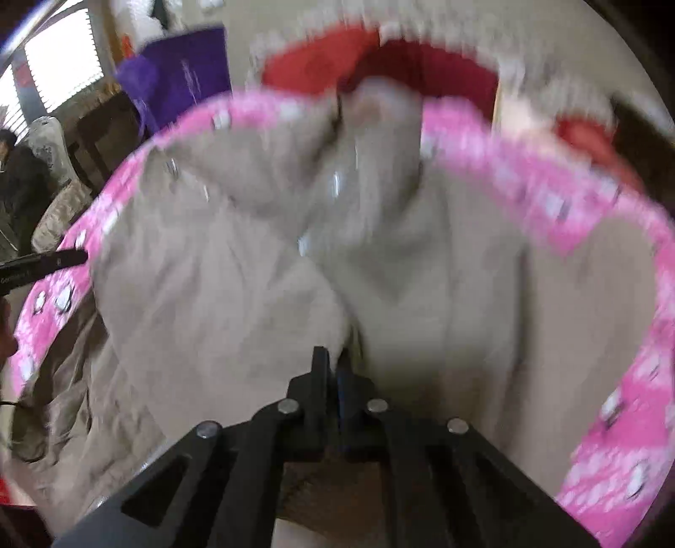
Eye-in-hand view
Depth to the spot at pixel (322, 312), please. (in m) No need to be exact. about 0.14 meters
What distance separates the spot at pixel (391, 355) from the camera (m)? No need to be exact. about 0.12 meters
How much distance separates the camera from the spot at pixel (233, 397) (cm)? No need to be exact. about 13 centimeters
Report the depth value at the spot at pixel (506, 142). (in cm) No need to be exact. about 25 centimeters
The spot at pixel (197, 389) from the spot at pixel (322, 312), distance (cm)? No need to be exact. about 9 centimeters
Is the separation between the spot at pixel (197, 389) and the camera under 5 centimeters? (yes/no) no
